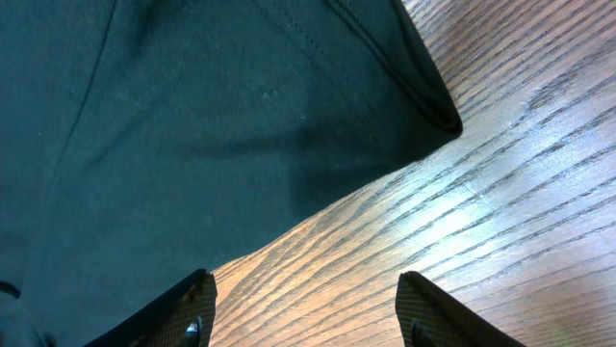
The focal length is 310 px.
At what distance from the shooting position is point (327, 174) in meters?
0.141

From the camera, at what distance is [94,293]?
9.92 inches

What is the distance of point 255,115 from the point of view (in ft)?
0.443

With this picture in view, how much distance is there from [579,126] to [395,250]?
3.55 inches

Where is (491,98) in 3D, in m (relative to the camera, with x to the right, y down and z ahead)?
(0.067, -0.026, 0.111)

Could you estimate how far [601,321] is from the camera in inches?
5.67

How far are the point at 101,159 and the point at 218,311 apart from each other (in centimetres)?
13.9

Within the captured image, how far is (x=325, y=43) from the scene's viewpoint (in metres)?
0.114

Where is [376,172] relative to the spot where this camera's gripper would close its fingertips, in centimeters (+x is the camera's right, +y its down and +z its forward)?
(3.1, -3.5, 4.0)

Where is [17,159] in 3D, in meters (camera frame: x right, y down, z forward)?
(-0.191, -0.008, 0.205)

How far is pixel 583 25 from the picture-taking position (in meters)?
0.094

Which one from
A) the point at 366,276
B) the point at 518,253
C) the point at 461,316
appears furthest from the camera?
the point at 366,276

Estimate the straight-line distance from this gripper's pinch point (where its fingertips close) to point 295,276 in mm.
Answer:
101

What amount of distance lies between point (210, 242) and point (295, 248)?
0.164ft

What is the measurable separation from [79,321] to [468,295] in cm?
34.0

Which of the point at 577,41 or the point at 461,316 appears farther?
the point at 577,41

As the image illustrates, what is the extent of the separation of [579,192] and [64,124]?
24.9cm

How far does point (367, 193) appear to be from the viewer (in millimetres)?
147

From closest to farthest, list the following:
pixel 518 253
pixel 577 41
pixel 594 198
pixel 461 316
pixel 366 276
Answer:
pixel 461 316 < pixel 577 41 < pixel 594 198 < pixel 518 253 < pixel 366 276

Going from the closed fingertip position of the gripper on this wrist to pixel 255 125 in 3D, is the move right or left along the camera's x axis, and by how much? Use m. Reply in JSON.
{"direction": "left", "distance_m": 0.022}

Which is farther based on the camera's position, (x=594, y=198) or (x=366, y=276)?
(x=366, y=276)

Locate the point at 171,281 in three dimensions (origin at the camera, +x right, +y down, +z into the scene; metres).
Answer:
(-0.090, 0.074, 0.209)

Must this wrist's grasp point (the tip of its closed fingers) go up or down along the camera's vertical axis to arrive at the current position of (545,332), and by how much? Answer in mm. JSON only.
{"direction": "down", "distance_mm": 46}

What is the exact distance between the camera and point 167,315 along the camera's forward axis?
0.065 metres

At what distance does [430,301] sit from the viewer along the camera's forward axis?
2.82 inches

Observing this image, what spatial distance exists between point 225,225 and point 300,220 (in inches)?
1.74

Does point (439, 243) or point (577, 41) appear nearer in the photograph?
point (577, 41)
